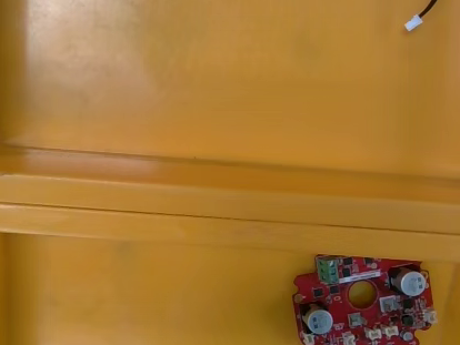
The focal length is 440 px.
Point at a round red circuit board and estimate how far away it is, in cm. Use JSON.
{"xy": [362, 311], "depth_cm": 28.7}
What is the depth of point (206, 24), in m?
0.255
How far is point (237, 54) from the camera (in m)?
0.259
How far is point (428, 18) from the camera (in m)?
0.255
